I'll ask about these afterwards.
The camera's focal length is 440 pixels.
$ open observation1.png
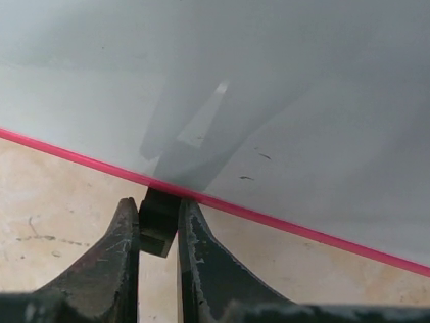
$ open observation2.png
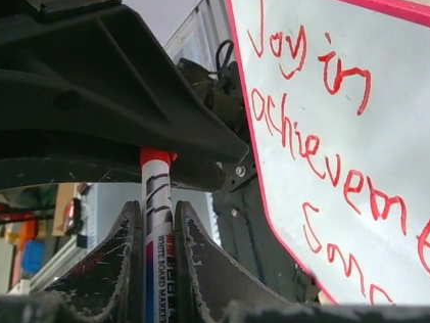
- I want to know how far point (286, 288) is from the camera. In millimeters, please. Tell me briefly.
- Point (286, 288) lies at roughly 482 mm from the camera.
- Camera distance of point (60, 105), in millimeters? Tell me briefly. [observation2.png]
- The camera is separated from point (60, 105) by 133 mm.
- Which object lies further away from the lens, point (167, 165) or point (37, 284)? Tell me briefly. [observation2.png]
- Out of point (167, 165) and point (37, 284), the one further from the camera is point (37, 284).
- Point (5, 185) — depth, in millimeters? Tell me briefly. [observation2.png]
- Along the camera's viewing axis, point (5, 185) is 146 mm out.
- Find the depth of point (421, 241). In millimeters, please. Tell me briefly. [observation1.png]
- The z-distance from the camera to point (421, 241) is 165 mm.
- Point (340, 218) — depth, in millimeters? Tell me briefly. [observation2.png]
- The camera is separated from point (340, 218) by 316 mm.
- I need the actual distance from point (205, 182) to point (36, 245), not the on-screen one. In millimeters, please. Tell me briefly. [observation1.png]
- Going straight from point (205, 182) to point (36, 245) covers 82 mm.
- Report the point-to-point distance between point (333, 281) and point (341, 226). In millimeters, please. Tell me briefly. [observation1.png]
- From point (333, 281) to point (341, 226) it is 26 mm.
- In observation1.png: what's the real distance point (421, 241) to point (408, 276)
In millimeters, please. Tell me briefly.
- As the crow flies, point (421, 241) to point (408, 276) is 17 mm.
